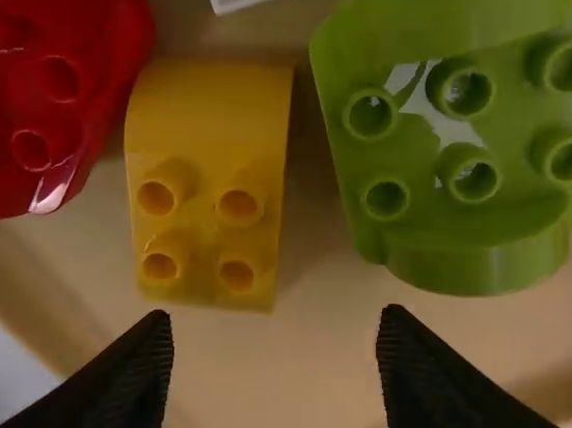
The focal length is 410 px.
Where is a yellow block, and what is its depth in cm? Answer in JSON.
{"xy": [209, 191], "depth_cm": 8.2}
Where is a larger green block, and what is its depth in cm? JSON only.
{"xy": [454, 127], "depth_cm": 7.4}
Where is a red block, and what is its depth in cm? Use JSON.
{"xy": [37, 70], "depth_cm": 6.9}
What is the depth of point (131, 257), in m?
0.12
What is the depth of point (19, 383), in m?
0.15
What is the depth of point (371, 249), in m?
0.09
